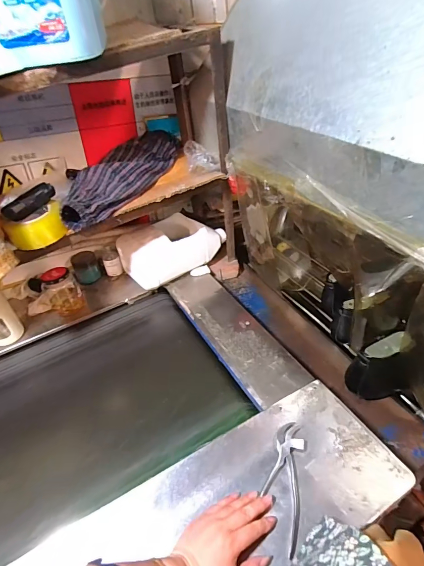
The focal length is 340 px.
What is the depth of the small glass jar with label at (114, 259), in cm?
104.9
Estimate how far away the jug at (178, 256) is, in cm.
101.3
